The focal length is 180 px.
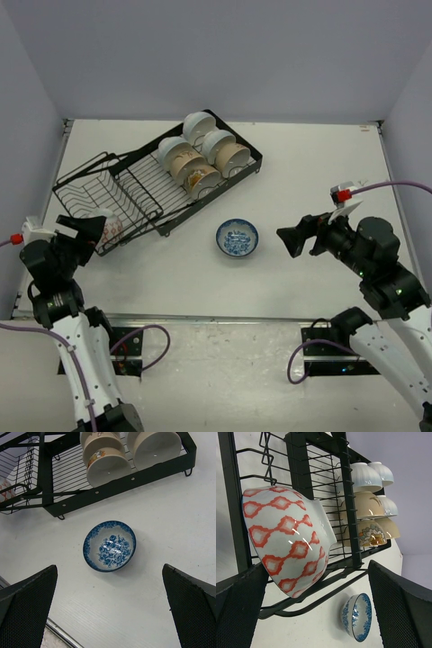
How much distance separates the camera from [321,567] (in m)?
0.163

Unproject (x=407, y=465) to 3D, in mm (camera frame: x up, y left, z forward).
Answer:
(262, -294, 606)

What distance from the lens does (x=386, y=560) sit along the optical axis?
2.540 feet

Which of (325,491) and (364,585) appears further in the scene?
(364,585)

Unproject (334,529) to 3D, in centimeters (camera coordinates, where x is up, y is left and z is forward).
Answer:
(2.8, -2.6, 44.9)

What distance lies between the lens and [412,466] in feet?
1.989

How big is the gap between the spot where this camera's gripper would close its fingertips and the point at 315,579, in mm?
23

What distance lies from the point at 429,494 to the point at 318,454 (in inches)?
19.52

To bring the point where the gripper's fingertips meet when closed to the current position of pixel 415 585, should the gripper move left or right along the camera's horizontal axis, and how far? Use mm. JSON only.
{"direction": "right", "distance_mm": 53}

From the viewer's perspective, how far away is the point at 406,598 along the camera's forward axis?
76mm

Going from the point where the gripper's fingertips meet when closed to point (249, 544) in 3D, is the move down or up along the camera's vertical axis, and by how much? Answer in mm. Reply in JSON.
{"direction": "up", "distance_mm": 21}

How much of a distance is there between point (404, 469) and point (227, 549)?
62.6 cm

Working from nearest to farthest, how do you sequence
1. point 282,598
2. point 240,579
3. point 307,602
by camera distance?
1. point 240,579
2. point 282,598
3. point 307,602

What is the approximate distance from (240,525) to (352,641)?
489 millimetres

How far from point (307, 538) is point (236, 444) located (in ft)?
0.771

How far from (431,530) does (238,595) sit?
92.8cm

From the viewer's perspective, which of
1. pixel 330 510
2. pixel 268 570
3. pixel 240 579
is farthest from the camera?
pixel 330 510

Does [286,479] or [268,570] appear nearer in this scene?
[268,570]

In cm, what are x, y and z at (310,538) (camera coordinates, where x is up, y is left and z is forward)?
(0.1, 1.1, 14.8)

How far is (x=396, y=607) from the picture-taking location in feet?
0.283

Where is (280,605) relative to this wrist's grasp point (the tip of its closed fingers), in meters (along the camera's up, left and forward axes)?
(-0.035, 0.034, 0.013)

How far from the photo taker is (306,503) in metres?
0.162

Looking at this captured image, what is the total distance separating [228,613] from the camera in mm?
85

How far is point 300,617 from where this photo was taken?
0.351 m

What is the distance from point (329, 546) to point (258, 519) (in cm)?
7.2

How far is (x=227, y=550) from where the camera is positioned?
254mm
